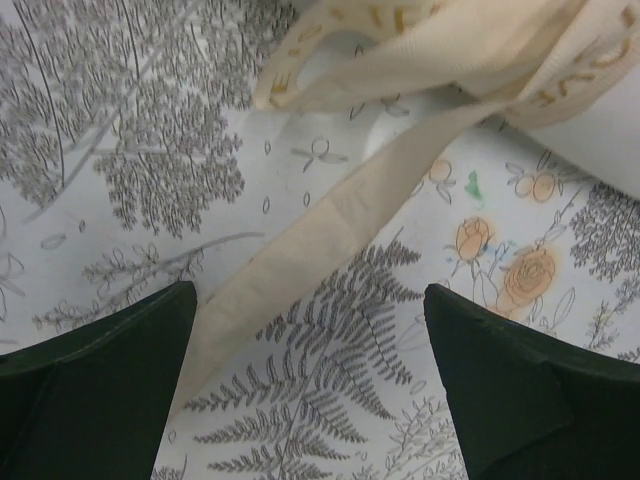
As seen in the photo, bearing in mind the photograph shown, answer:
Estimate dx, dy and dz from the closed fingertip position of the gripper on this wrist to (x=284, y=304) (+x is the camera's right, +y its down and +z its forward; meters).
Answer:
(-0.010, 0.007, 0.011)

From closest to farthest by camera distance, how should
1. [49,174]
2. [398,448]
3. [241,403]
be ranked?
1. [49,174]
2. [241,403]
3. [398,448]

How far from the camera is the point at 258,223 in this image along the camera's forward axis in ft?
0.49

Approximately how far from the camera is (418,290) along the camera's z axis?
0.17m

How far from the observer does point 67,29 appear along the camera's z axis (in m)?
0.12

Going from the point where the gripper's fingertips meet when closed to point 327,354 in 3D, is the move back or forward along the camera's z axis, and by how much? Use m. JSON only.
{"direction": "forward", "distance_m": 0.024}

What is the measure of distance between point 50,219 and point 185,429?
0.10 metres

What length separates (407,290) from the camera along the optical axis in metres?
0.17

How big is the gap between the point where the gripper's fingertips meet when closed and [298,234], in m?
0.02

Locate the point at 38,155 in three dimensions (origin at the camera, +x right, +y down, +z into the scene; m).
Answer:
(-0.089, -0.029, 0.126)

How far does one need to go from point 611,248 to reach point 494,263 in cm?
6.5

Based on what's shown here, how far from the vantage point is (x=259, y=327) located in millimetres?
162

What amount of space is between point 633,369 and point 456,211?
0.10 meters

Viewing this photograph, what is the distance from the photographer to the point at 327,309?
6.54 inches

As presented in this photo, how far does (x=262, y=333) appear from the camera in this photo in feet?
0.54

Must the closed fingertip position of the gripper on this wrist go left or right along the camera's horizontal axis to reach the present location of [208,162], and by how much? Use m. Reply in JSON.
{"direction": "left", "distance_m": 0.035}

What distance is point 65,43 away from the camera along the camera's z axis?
0.12 m

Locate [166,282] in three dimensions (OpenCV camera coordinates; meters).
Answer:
(-0.055, 0.015, 0.148)

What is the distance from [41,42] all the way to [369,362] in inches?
6.69

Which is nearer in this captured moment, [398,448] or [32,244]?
[32,244]

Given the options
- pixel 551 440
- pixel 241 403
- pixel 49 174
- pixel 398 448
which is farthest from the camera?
pixel 398 448

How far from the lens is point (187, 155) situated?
0.14 m

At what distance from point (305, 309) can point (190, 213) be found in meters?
0.06

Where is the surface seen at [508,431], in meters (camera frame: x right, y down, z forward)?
(0.043, 0.042, 0.086)

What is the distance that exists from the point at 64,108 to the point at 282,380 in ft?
0.43

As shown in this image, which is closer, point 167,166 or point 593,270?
point 167,166

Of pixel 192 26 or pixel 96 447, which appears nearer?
pixel 96 447
